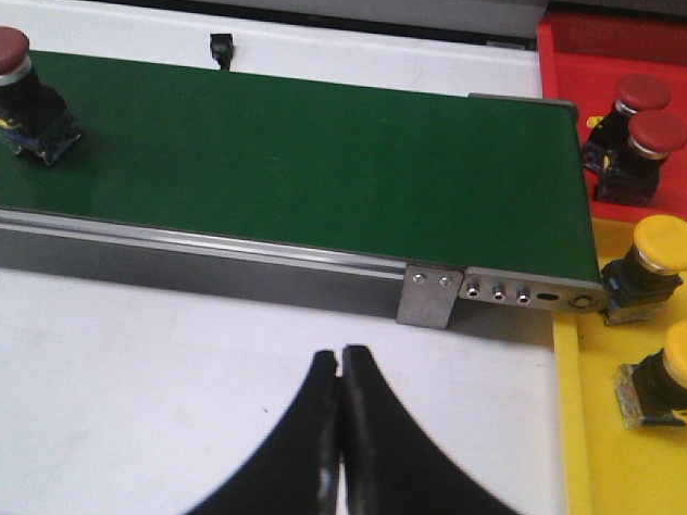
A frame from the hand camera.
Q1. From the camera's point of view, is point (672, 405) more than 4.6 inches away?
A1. Yep

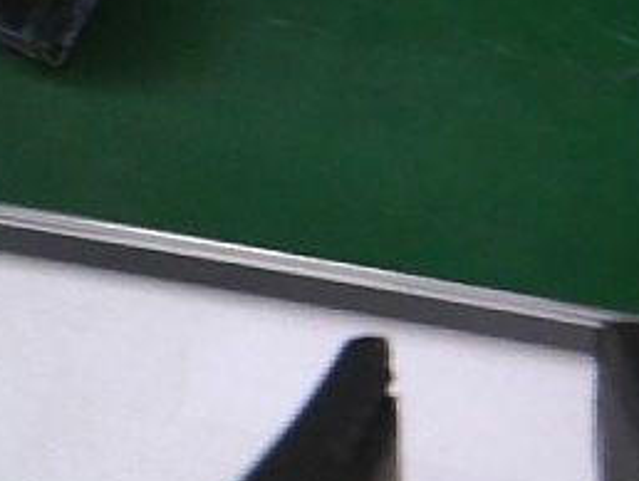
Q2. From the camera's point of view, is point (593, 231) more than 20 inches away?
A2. Nope

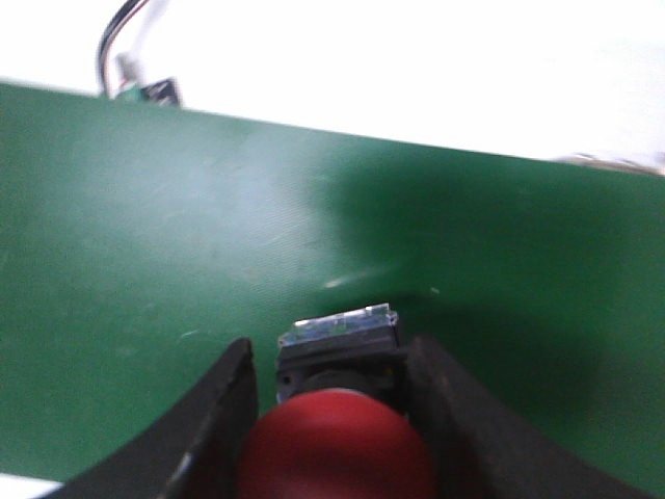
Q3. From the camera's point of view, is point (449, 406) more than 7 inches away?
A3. Nope

